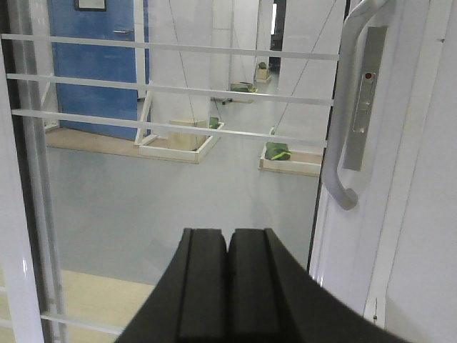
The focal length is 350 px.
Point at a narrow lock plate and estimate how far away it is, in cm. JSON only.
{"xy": [360, 100], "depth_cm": 53.1}
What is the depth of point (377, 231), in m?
0.601
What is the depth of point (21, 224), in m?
0.745
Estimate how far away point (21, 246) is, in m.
0.764
